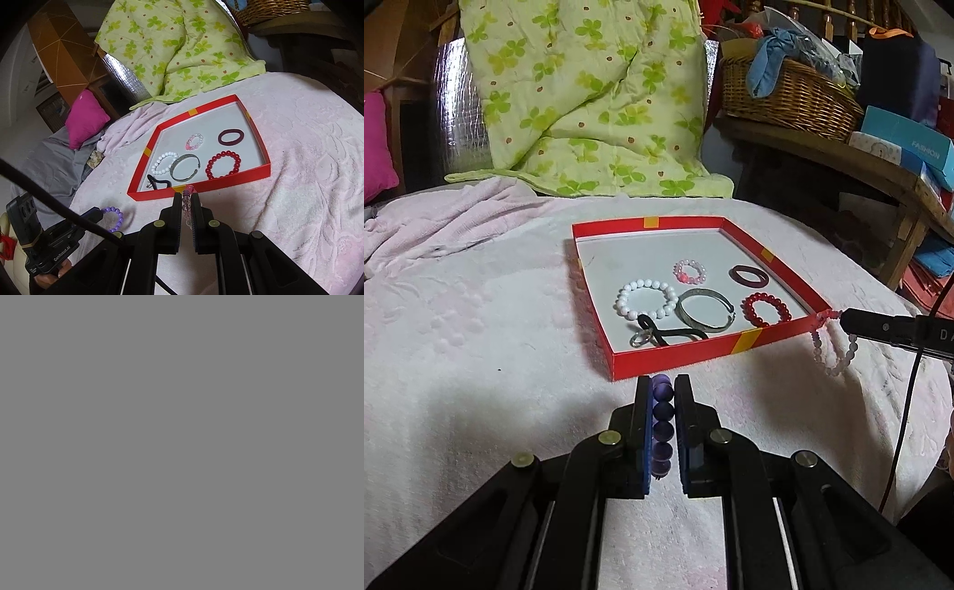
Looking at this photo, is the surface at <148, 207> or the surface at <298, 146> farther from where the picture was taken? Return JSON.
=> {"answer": "surface at <148, 207>"}
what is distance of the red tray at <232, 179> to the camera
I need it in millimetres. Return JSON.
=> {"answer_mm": 185}
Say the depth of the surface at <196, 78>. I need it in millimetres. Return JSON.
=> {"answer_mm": 666}
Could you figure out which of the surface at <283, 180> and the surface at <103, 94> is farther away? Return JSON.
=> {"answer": "surface at <103, 94>"}
